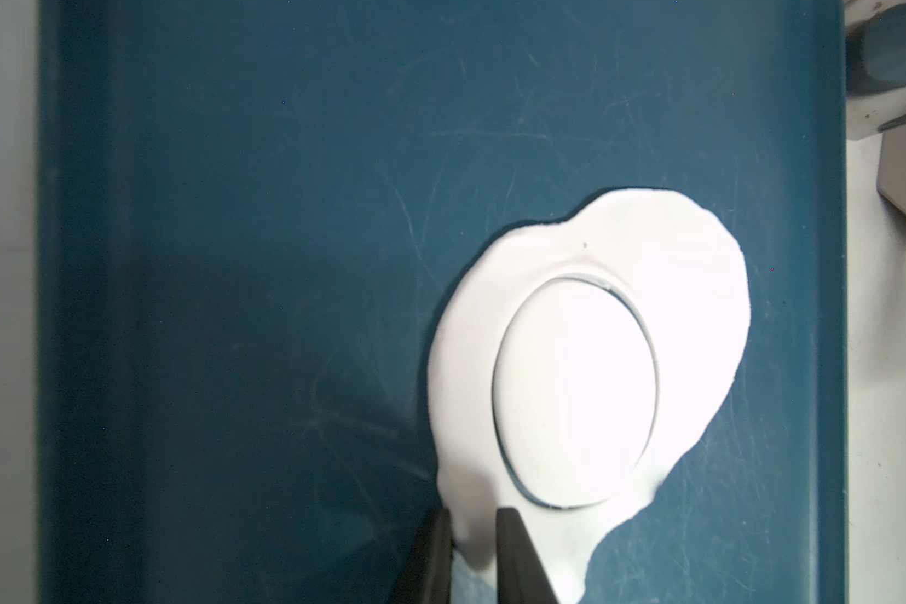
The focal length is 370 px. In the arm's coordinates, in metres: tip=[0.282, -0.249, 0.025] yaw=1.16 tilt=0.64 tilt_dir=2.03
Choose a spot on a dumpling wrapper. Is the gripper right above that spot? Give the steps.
Dumpling wrapper: pixel (577, 391)
Going straight down, the gripper lands at: (478, 522)
Error right in the picture ≈ 0.035 m
Error up in the picture ≈ 0.028 m
Picture right, in the arm's axes = (cos(yaw), sin(yaw)) = (cos(1.16), sin(1.16)) = (0.399, 0.917)
Picture up, in the arm's axes = (-sin(yaw), cos(yaw)) = (-0.917, 0.399)
Move = error right × picture right + error up × picture up = 0.035 × (0.399, 0.917) + 0.028 × (-0.917, 0.399) = (-0.012, 0.043) m
Goal = tip + move = (0.282, -0.249) + (-0.012, 0.043) = (0.270, -0.206) m
Distance to move = √((-0.012)² + 0.043²) = 0.045 m
Lined up (within 0.02 m)? 0.045 ≥ 0.02, so no
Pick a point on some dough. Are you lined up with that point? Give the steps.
Dough: pixel (692, 288)
Going straight down, the gripper lands at: (478, 522)
Error right in the picture ≈ 0.086 m
Error up in the picture ≈ 0.059 m
Picture right, in the arm's axes = (cos(yaw), sin(yaw)) = (cos(1.16), sin(1.16)) = (0.399, 0.917)
Picture up, in the arm's axes = (-sin(yaw), cos(yaw)) = (-0.917, 0.399)
Move = error right × picture right + error up × picture up = 0.086 × (0.399, 0.917) + 0.059 × (-0.917, 0.399) = (-0.020, 0.102) m
Goal = tip + move = (0.282, -0.249) + (-0.020, 0.102) = (0.262, -0.147) m
Distance to move = √((-0.020)² + 0.102²) = 0.104 m
Lined up (within 0.02 m)? 0.104 ≥ 0.02, so no
